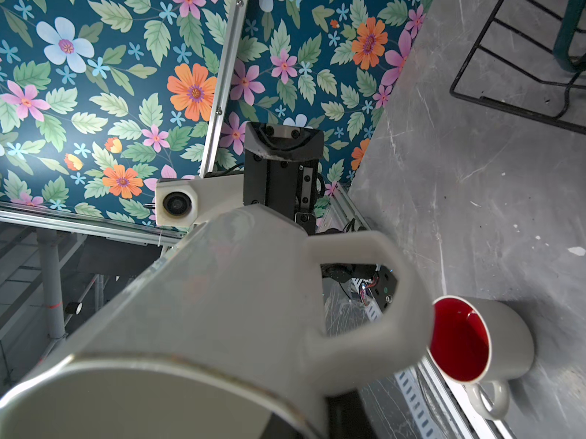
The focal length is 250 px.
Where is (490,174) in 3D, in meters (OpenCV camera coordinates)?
(0.284, -0.061, 0.326)

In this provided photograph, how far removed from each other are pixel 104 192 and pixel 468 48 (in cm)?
88.5

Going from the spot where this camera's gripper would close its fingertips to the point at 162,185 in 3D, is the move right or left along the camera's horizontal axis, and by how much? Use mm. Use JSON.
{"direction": "left", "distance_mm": 114}

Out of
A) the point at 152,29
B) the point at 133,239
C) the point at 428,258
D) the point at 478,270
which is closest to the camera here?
the point at 478,270

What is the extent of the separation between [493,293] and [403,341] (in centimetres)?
34.0

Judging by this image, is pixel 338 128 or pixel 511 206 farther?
pixel 338 128

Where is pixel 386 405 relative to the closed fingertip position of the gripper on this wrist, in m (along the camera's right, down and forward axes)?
(0.158, 0.262, 0.337)

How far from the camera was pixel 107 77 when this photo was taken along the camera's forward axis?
0.577 metres

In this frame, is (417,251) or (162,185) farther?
(417,251)

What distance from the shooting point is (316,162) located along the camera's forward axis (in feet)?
0.752

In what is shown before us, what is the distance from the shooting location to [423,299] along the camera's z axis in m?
0.071

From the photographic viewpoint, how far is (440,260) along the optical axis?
0.382 meters

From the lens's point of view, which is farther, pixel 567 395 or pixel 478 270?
pixel 478 270

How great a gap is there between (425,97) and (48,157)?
87.2 cm

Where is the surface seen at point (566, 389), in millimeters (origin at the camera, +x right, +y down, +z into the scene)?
(272, 160, 224)

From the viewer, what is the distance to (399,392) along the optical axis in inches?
16.15

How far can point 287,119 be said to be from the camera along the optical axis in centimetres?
66.8

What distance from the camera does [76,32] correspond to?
1.748ft

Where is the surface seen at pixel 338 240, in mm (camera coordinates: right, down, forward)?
(21, 8, 108)

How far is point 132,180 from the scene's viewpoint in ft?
2.284

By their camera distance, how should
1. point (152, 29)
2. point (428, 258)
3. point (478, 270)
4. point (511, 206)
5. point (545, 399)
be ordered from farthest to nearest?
1. point (152, 29)
2. point (428, 258)
3. point (478, 270)
4. point (511, 206)
5. point (545, 399)

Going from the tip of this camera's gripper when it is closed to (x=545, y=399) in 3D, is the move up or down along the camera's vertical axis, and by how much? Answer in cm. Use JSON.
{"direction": "down", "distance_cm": 13.0}

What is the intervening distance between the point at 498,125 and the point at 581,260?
196mm

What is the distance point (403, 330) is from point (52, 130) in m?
0.829

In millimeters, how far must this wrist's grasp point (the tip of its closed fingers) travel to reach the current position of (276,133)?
153

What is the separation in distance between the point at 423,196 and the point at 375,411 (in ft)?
1.258

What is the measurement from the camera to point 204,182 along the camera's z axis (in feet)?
0.749
